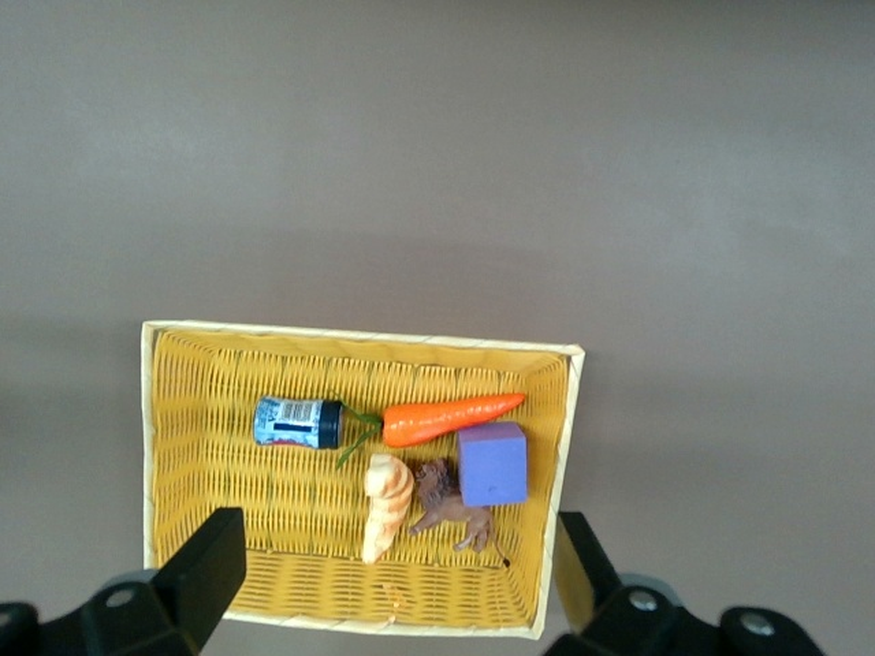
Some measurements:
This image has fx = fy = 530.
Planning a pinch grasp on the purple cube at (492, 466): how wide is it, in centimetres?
6.3
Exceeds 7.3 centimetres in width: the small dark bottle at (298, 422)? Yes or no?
No
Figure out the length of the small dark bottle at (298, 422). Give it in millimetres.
79
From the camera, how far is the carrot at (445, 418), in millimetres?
510
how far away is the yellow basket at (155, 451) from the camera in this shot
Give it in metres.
0.482
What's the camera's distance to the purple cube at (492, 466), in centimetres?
48.6
